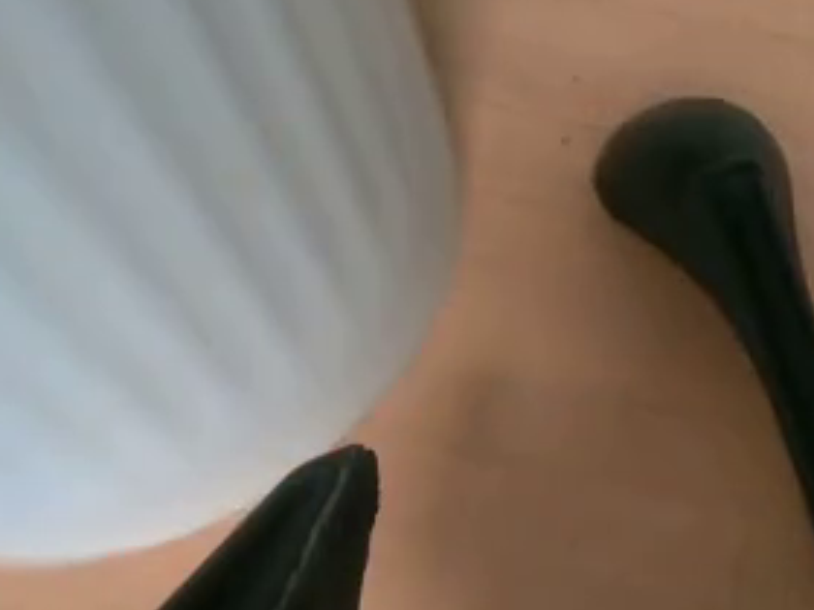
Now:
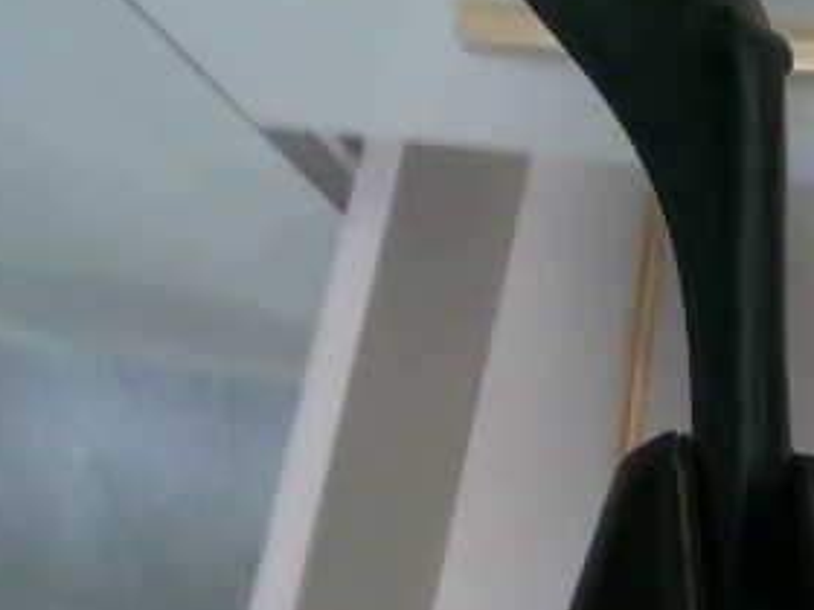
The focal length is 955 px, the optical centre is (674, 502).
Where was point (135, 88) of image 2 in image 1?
out of view
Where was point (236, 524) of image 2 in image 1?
out of view
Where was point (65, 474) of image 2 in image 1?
out of view
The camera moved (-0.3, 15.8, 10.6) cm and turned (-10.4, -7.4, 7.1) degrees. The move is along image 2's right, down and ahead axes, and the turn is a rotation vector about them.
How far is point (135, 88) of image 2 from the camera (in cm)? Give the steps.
In image 1: out of view, so can't triangulate
Estimated depth: about 28.1 cm
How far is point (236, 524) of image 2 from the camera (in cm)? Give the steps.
In image 1: out of view, so can't triangulate
Estimated depth: about 87.9 cm
